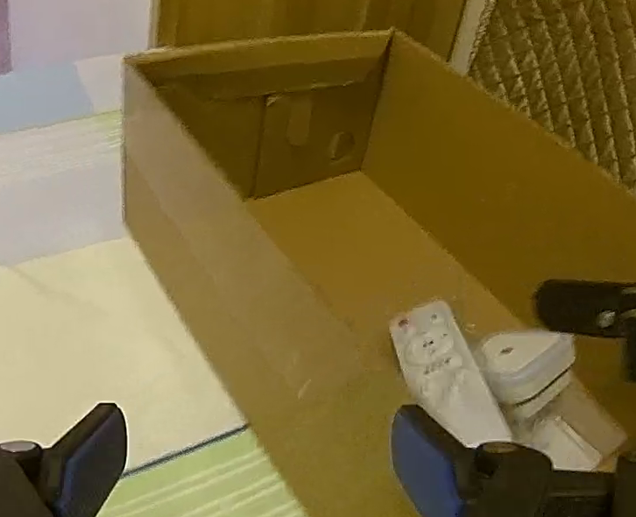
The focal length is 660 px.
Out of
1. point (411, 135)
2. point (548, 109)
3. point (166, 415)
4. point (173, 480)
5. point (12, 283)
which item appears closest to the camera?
point (173, 480)

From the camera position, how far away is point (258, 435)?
0.335 metres

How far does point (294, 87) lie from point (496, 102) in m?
0.140

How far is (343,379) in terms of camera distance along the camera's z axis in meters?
0.241

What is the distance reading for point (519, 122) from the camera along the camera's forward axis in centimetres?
40.0

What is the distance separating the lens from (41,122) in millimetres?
534

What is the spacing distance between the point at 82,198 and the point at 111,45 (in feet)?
1.340

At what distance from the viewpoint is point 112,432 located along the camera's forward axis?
0.127 metres

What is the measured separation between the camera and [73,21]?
89.7 centimetres

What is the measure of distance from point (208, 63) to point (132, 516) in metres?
0.273

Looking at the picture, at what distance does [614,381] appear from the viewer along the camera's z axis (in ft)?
1.235

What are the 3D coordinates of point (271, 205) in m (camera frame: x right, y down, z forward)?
(-0.035, -0.040, 0.495)

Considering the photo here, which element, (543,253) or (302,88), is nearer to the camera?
(543,253)

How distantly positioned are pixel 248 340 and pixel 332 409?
7.1 centimetres

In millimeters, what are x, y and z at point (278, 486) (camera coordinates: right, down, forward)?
(-19, 116, 319)

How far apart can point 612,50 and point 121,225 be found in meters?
0.611

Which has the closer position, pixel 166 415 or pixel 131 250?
pixel 166 415

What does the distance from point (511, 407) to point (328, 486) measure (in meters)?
0.115

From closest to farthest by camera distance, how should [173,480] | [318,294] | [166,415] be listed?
[318,294]
[173,480]
[166,415]

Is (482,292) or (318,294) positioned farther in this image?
(482,292)

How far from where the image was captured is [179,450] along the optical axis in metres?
0.324

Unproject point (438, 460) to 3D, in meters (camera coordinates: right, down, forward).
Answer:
(0.023, 0.037, 0.115)

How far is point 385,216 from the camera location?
1.677 feet
